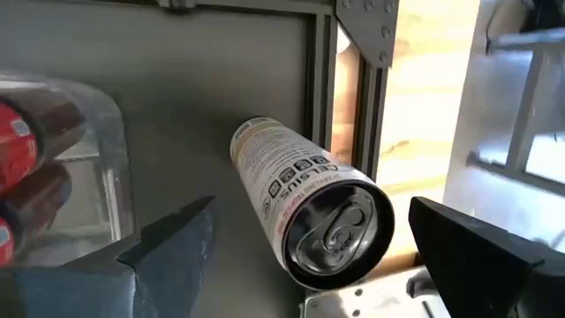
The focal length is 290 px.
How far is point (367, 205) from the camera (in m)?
0.130
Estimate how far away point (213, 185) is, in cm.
26.3
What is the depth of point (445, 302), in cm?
8.7
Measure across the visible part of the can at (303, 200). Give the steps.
Real size ≈ 4.9 cm
Edges: (266, 237), (341, 163)
Size in the image = sqrt((341 - 266)^2 + (237 - 163)^2) = 105 px
